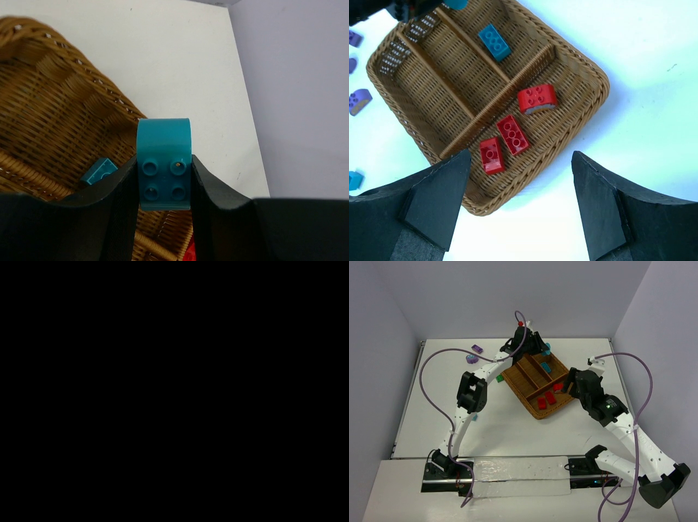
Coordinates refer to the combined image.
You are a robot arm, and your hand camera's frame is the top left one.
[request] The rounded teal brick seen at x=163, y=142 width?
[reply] 3.0cm
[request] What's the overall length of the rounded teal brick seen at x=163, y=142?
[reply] 5.4cm
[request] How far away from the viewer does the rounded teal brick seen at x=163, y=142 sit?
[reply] 11.9cm
